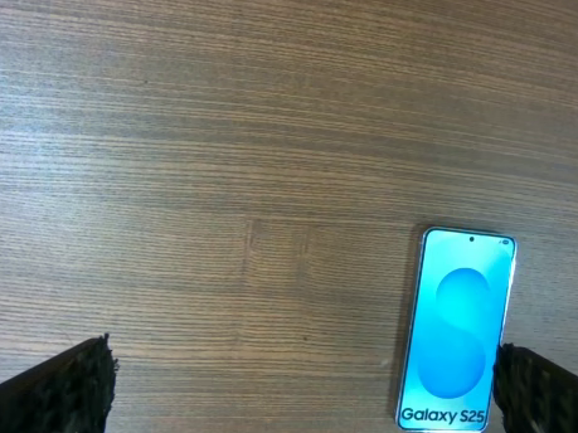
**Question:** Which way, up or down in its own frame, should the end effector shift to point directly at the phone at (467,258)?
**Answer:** Down

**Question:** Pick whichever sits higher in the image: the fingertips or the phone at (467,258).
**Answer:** The phone at (467,258)

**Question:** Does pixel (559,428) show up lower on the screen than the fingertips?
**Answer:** Yep

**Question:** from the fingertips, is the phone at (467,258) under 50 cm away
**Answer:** Yep

